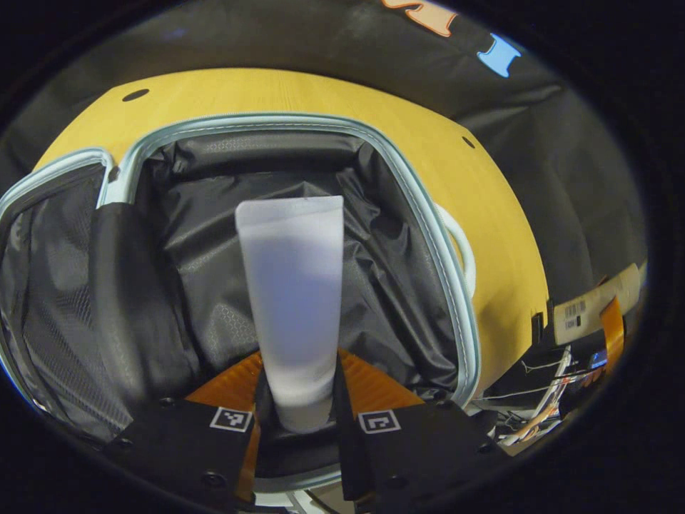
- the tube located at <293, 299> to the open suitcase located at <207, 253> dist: 0.11 meters.
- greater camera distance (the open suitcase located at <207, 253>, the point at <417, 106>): The point at <417, 106>.
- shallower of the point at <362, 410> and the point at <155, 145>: The point at <362, 410>.
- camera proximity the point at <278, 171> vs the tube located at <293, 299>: The tube located at <293, 299>.
